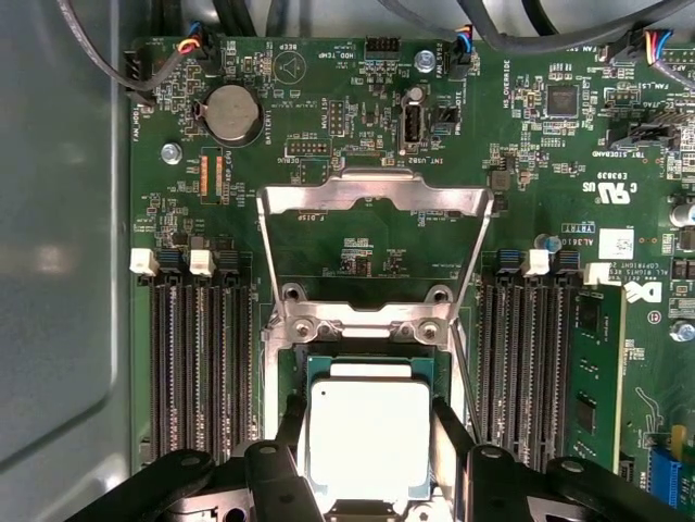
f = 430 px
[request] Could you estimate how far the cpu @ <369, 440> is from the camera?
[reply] Approximately 15.0 centimeters.
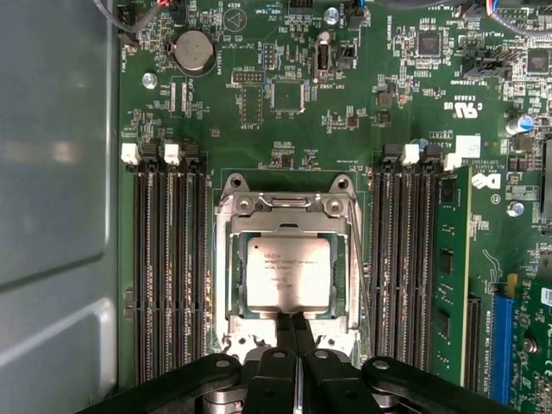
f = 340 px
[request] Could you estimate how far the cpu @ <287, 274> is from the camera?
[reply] Approximately 17.5 centimeters.
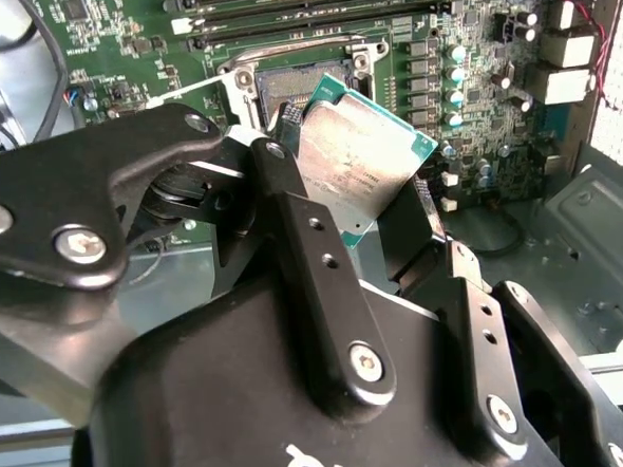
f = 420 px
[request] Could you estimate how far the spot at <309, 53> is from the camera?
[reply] Approximately 24.9 centimeters.
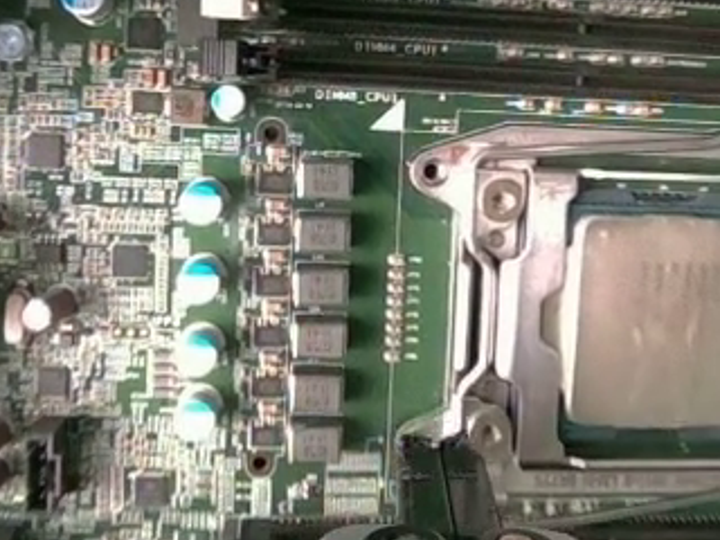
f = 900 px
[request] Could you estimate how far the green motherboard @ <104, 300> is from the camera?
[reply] Approximately 18.0 centimeters.
